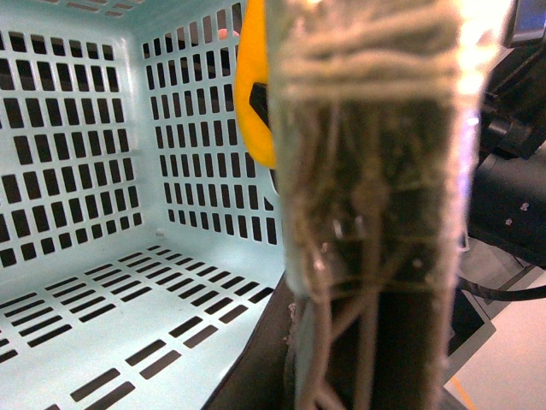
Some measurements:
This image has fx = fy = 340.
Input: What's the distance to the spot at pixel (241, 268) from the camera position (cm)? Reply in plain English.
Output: The camera sees the spot at pixel (241, 268) at a depth of 27.4 cm.
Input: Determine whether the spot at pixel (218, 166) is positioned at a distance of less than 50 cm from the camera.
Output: Yes
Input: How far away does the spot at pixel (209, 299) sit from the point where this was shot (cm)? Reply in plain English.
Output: Measured from the camera, the spot at pixel (209, 299) is 24.3 cm away.
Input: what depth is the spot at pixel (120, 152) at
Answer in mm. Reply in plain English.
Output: The z-distance from the camera to the spot at pixel (120, 152) is 313 mm.
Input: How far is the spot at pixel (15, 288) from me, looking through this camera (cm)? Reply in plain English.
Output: The camera sees the spot at pixel (15, 288) at a depth of 27.1 cm.
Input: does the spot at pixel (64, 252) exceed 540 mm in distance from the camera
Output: No
